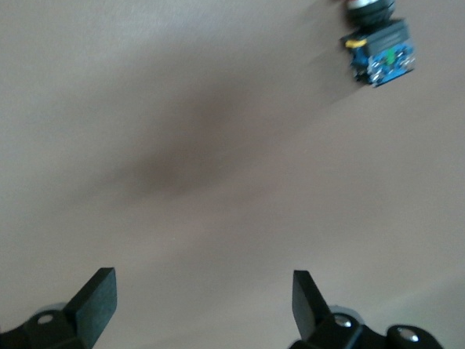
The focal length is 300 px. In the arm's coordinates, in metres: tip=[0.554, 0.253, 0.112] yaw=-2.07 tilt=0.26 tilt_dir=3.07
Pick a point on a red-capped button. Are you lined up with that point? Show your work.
Red-capped button: at (374, 37)
Going straight down, the gripper lands at: (198, 187)
Error right in the picture: about 0.131 m
Error up in the picture: about 0.124 m
Picture right, in the arm's axes = (cos(yaw), sin(yaw)) = (cos(-2.07), sin(-2.07)) = (-0.479, -0.878)
Picture up, in the arm's axes = (-sin(yaw), cos(yaw)) = (0.878, -0.479)
Move = error right * picture right + error up * picture up = 0.131 * (-0.479, -0.878) + 0.124 * (0.878, -0.479) = (0.046, -0.174) m
Goal = tip + move = (0.554, 0.253) + (0.046, -0.174) = (0.600, 0.079) m
Distance to move = sqrt(0.046^2 + (-0.174)^2) = 0.180 m
Lined up (within 0.02 m)? 0.180 >= 0.02, so no
